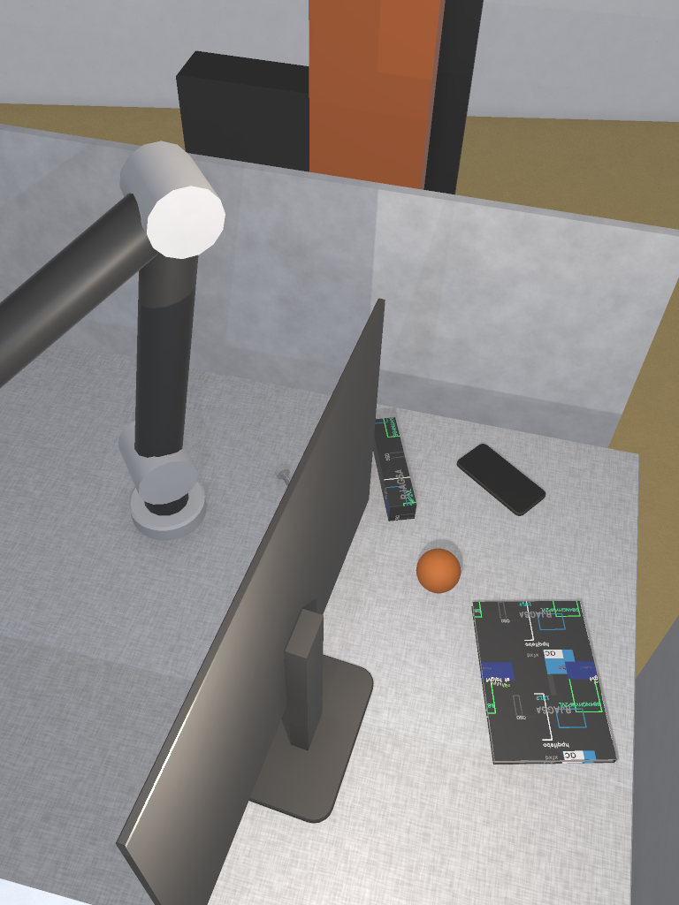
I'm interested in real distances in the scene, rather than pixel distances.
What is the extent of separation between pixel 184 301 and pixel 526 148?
9.800 feet

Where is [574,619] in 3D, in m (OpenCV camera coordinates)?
(0.345, 0.246, 1.242)

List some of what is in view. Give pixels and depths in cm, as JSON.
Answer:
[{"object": "monitor", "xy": [269, 668], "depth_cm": 86.3}, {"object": "book", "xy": [540, 684], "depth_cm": 117.6}]

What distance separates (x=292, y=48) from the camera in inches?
139.98

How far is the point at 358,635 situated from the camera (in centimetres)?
123.4

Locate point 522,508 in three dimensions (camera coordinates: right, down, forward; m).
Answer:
(0.299, 0.092, 1.376)

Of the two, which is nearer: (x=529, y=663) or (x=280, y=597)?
(x=280, y=597)

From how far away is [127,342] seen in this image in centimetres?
196.6

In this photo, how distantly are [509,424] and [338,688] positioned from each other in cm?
88.4

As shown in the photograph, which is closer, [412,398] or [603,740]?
[603,740]

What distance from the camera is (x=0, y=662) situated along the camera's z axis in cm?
119.4

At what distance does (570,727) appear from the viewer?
113.7cm

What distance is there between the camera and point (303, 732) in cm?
106.9

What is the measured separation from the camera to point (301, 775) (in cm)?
109.3

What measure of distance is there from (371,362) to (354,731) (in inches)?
19.95

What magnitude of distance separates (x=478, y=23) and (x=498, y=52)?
1530 millimetres

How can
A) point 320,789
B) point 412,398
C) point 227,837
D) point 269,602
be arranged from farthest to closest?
point 412,398 > point 320,789 > point 227,837 > point 269,602

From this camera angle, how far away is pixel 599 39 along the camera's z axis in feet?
11.519
